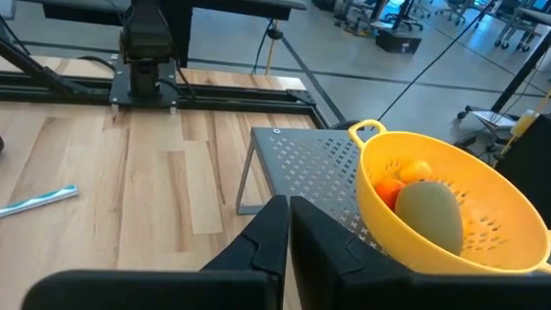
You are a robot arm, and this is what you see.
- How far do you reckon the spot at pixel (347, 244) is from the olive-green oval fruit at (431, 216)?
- Taking depth into account, the spot at pixel (347, 244) and the olive-green oval fruit at (431, 216) are 0.22 m apart.
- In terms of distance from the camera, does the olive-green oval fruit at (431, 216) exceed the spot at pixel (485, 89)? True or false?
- False
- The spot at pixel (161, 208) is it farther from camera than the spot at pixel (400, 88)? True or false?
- False
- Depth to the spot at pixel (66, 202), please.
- From the lens, the spot at pixel (66, 202) is about 0.42 m away.
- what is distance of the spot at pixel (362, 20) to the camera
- The depth of the spot at pixel (362, 20) is 4.53 m.
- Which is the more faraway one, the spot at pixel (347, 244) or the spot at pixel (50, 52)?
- Comparing the spot at pixel (347, 244) with the spot at pixel (50, 52), the object at greater depth is the spot at pixel (50, 52).
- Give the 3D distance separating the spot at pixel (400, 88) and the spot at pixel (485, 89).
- Measured in 3D, the distance from the spot at pixel (400, 88) to the spot at pixel (485, 89) is 1.42 m.
